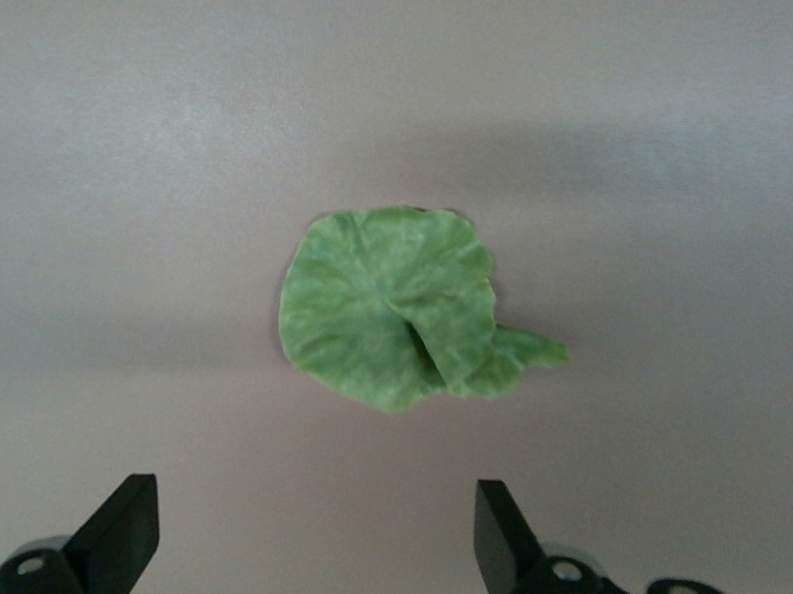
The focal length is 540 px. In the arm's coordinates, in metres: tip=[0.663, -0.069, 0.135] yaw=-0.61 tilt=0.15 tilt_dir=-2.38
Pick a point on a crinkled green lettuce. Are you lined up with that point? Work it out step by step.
Crinkled green lettuce: at (389, 299)
Spot straight below the gripper: (339, 360)
Gap right in the image ~ 0.028 m
Gap up in the image ~ 0.034 m
Image right, in the arm's axes = (cos(yaw), sin(yaw)) = (cos(-0.61), sin(-0.61)) = (0.820, -0.573)
Image up, in the arm's axes = (-sin(yaw), cos(yaw)) = (0.573, 0.820)
Move = gap right * image right + gap up * image up = 0.028 * (0.820, -0.573) + 0.034 * (0.573, 0.820) = (0.042, 0.012) m
Goal = tip + move = (0.663, -0.069) + (0.042, 0.012) = (0.705, -0.057) m
Length of the move = sqrt(0.042**2 + 0.012**2) = 0.044 m
Lined up (within 0.02 m)? 0.044 >= 0.02, so no
